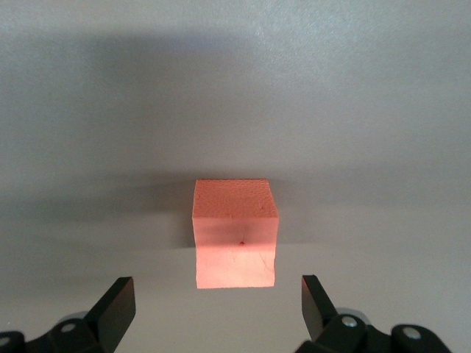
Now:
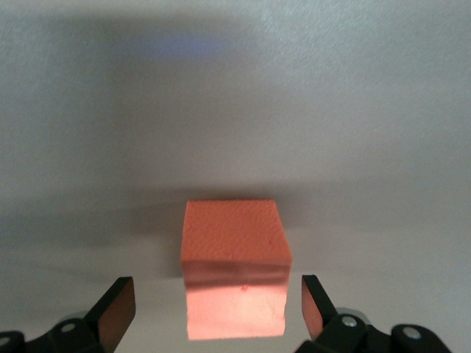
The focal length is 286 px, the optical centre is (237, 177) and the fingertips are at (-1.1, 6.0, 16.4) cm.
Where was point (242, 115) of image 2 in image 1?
[241, 109]
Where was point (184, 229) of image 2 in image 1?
[194, 199]
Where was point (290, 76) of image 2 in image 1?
[278, 78]
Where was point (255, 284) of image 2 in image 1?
[250, 241]
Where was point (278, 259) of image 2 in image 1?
[268, 219]
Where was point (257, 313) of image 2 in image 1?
[252, 266]
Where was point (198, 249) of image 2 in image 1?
[206, 212]
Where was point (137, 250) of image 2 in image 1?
[152, 223]
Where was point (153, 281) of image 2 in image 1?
[166, 250]
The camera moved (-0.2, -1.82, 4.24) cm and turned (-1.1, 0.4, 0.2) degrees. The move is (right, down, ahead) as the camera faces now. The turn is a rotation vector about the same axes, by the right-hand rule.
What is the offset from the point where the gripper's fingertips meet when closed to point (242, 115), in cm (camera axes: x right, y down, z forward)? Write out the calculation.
In image 1: (241, 109)
Lens distortion: small
Without the rotation = (241, 109) rotated by (1.1, -0.4, -0.2) degrees = (239, 103)
Parallax in y = 103 − 115 = -12 px
Pixels from centre = 103 − 177 = -74 px
Depth = (focal length × move down − pixels from centre × move ahead) ÷ parallax = (286 × (-1.82) − (-74) × 4.24) ÷ (-12) = (-520.52 − (-313.76)) ÷ (-12) = -206.76 ÷ (-12) = 17.2 cm
Right of the camera = (x − centre x) × depth ÷ focal length = (242 − 237) × 17.2 ÷ 286 = 0.3 cm
Down from the camera = (y − centre y) × depth ÷ focal length = (115 − 177) × 17.2 ÷ 286 = -3.7 cm
From the fingertips = (right, down, depth) − fingertips = (0.3, -3.7, 17.2) − (-1.1, 6.0, 16.4) = (1.4, -9.7, 0.8) cm
Between the fingers? no
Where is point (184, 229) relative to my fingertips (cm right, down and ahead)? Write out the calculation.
In image 1: (194, 199)
Lens distortion: small
Without the rotation = (194, 199) rotated by (1.1, -0.4, -0.2) degrees = (192, 194)
Parallax in y = 194 − 229 = -35 px
Pixels from centre = 194 − 177 = 17 px
Depth = (focal length × move down − pixels from centre × move ahead) ÷ parallax = (286 × (-1.82) − 17 × 4.24) ÷ (-35) = (-520.52 − 72.08) ÷ (-35) = -592.6 ÷ (-35) = 16.9 cm
Right of the camera = (x − centre x) × depth ÷ focal length = (184 − 237) × 16.9 ÷ 286 = -3.1 cm
Down from the camera = (y − centre y) × depth ÷ focal length = (229 − 177) × 16.9 ÷ 286 = 3.1 cm
From the fingertips = (right, down, depth) − fingertips = (-3.1, 3.1, 16.9) − (-1.1, 6.0, 16.4) = (-2.0, -2.9, 0.5) cm
Between the fingers? no
